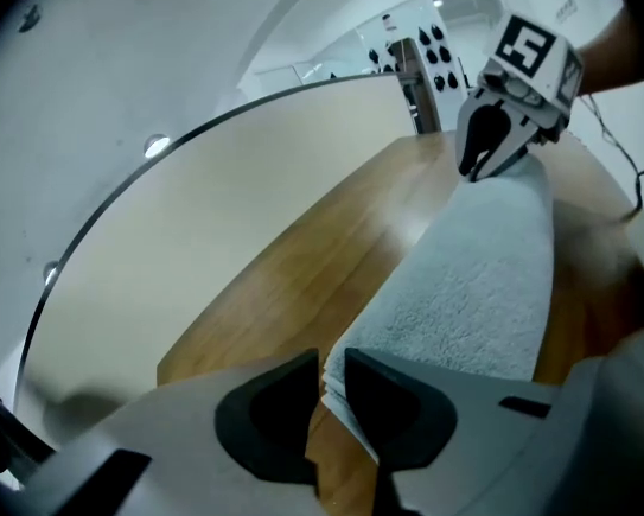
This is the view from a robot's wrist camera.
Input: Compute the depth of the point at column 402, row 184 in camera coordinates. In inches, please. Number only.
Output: 11.9
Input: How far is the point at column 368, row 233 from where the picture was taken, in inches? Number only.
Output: 9.6
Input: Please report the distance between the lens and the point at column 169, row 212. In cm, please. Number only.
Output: 24.3
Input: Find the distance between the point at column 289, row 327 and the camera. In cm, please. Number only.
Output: 18.6
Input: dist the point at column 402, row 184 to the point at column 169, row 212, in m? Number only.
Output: 0.413
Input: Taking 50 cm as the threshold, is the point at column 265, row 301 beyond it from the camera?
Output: No
